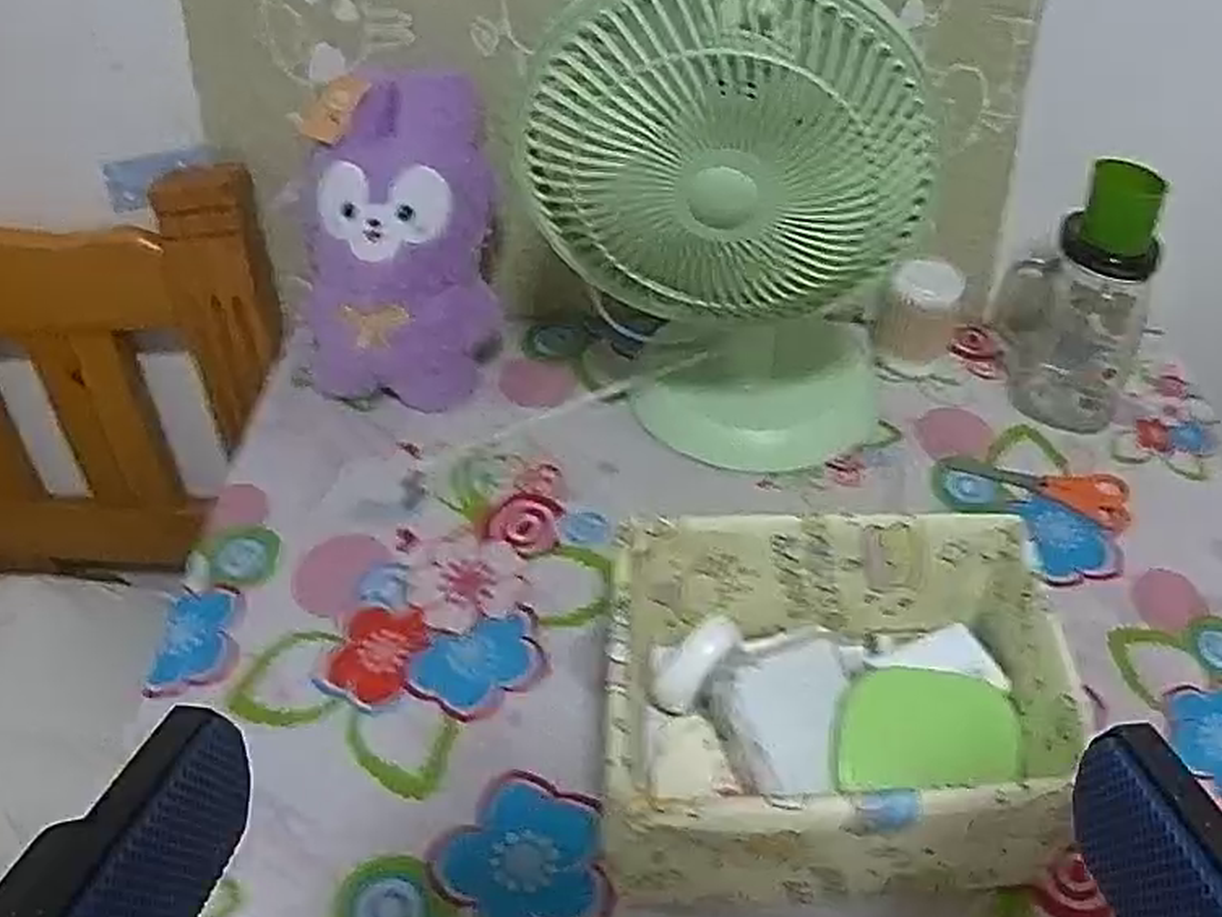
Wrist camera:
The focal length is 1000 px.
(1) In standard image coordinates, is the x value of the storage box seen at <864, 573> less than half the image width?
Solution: no
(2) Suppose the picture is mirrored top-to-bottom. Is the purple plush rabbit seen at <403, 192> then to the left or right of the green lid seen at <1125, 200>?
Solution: left
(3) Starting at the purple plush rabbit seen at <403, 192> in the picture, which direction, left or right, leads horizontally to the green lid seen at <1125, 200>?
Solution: right
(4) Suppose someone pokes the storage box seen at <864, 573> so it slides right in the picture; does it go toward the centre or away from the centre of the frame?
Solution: away from the centre
